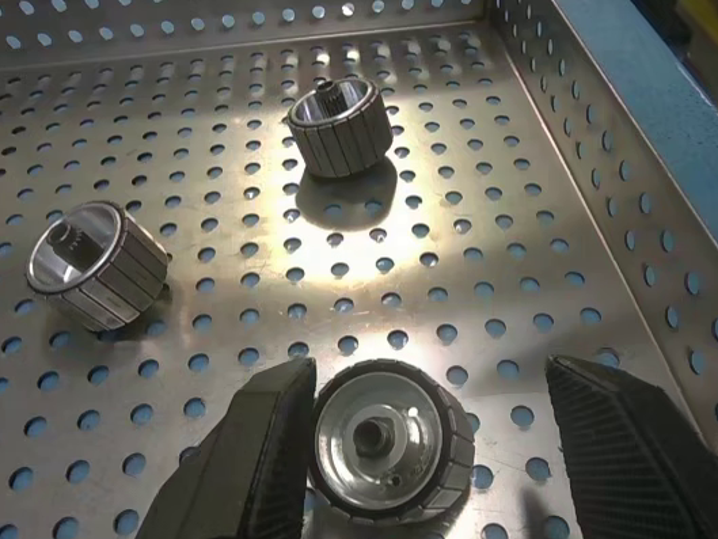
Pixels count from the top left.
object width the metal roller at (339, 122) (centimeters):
3.3
